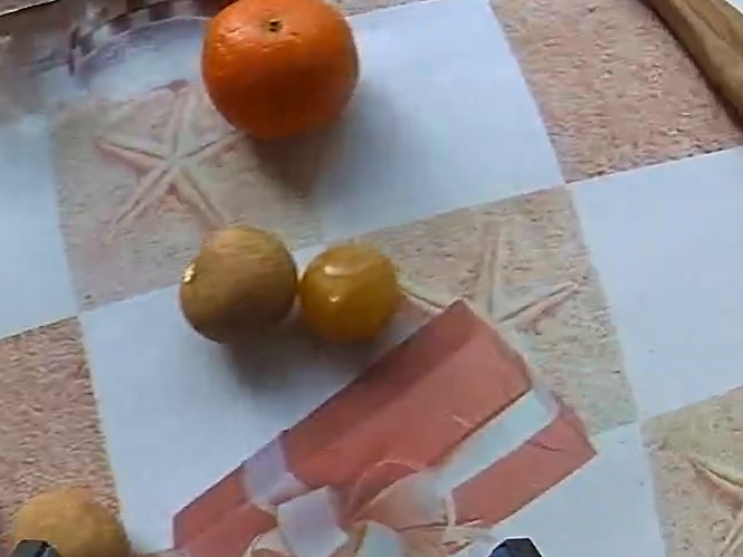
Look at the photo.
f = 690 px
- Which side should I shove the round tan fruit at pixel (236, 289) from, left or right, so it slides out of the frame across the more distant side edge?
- Left.
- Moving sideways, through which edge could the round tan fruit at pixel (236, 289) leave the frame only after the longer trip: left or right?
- Right.
